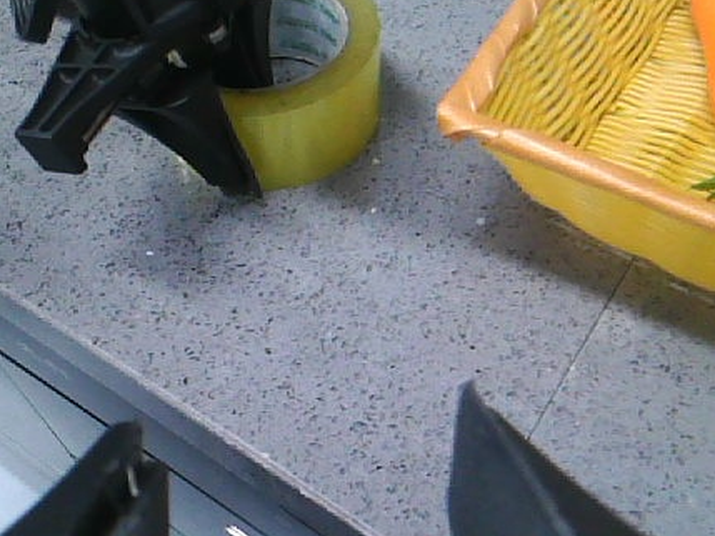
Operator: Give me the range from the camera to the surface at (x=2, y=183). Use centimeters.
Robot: 38.8 cm.
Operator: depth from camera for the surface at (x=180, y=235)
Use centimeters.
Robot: 36.7 cm.
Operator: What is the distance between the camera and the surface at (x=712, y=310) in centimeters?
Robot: 33.9 cm.
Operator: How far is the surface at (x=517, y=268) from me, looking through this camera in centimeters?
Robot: 35.3 cm.
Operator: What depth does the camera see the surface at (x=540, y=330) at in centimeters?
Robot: 33.5 cm.
